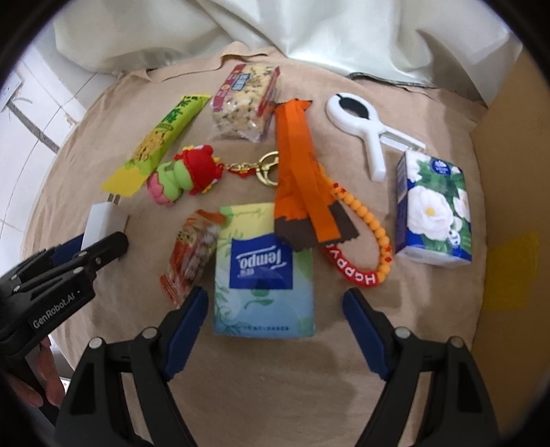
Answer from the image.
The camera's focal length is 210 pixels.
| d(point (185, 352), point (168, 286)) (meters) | 0.06 |
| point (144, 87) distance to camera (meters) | 0.23 |
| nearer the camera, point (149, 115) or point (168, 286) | point (168, 286) |
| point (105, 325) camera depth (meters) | 0.12 |
